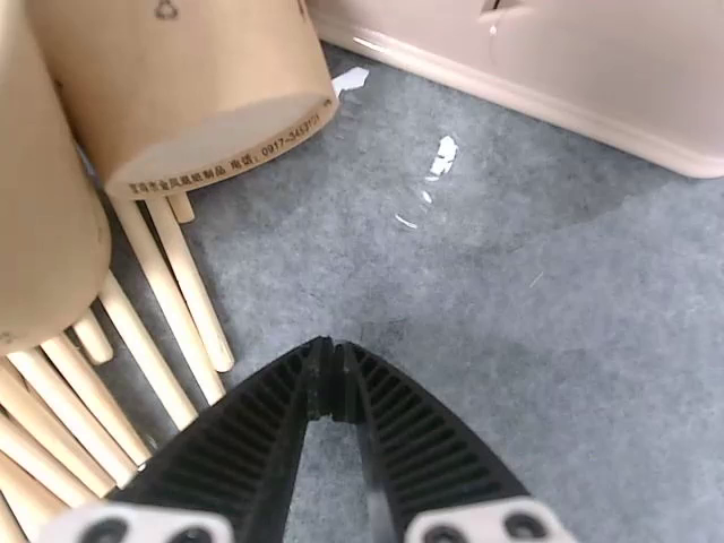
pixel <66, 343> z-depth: 13.3 cm
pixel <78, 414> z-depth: 13.2 cm
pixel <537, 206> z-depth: 14.5 cm
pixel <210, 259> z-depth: 13.9 cm
